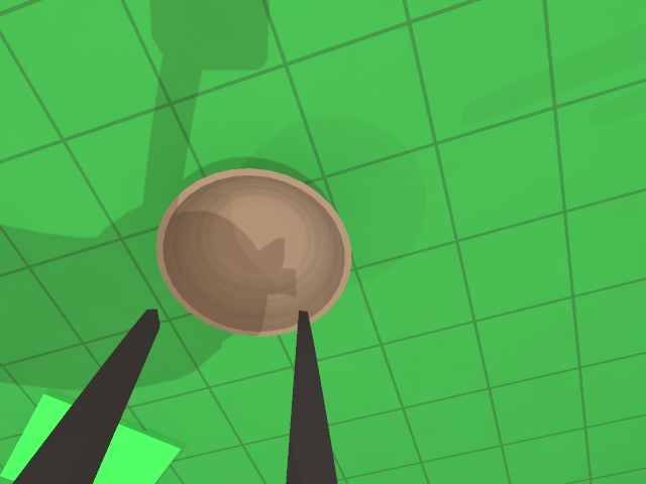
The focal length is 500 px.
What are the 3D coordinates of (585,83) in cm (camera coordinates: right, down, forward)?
(11.2, -6.8, 21.3)

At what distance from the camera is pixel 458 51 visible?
20.7 centimetres

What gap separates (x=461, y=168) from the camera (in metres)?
0.231

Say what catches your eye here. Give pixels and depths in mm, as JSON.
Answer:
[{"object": "tile", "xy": [121, 460], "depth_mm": 323}, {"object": "bowl", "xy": [253, 251], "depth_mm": 247}]

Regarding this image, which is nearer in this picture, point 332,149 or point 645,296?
point 332,149

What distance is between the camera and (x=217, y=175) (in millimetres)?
206

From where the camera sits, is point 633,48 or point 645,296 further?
point 645,296

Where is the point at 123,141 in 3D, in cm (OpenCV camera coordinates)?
(-8.9, -4.5, 22.4)

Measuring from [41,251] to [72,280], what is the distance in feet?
0.068

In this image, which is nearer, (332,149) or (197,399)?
(332,149)

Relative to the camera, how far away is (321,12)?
0.199m

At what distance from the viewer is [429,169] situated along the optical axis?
0.759 ft

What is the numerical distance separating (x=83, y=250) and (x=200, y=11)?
0.131 metres

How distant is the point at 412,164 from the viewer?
0.230 metres

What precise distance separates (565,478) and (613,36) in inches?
11.14

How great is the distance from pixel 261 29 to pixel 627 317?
240 millimetres

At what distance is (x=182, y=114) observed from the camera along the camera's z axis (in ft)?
0.716

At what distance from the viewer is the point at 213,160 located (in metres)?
0.229
